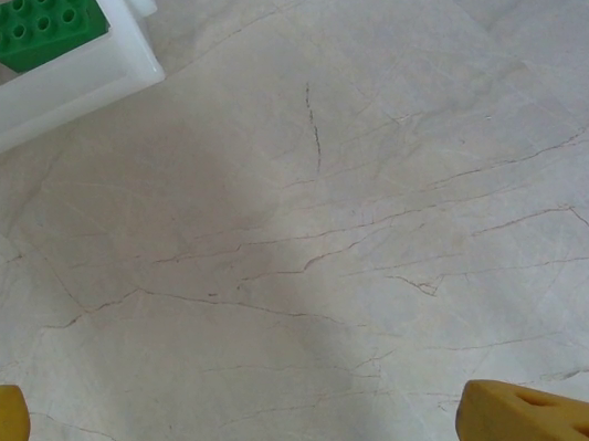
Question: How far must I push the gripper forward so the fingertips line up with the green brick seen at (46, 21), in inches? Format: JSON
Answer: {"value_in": 7.8}

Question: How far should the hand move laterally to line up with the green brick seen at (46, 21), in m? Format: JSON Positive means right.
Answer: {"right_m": -0.105}

